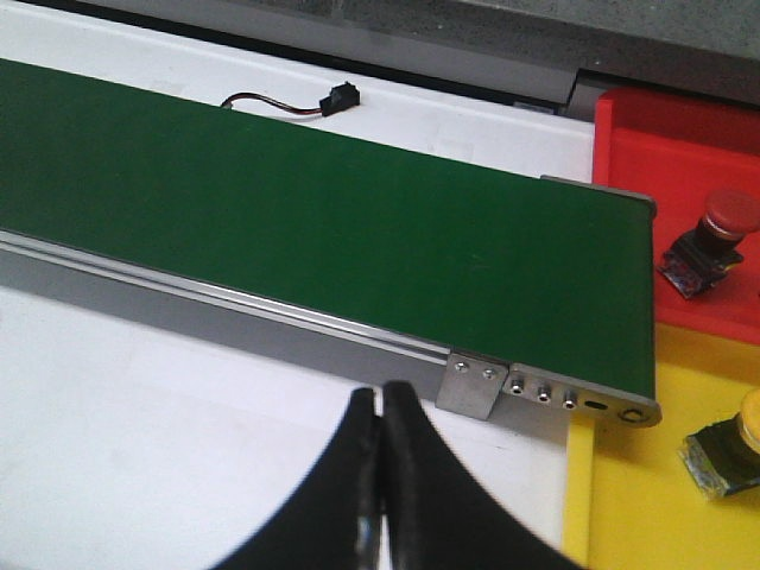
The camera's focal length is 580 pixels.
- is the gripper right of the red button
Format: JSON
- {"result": false}
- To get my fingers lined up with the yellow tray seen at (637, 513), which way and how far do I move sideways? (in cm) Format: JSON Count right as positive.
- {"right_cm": 14.7}
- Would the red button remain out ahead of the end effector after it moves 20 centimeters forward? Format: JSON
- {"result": true}
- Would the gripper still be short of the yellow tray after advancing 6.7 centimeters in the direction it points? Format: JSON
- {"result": true}
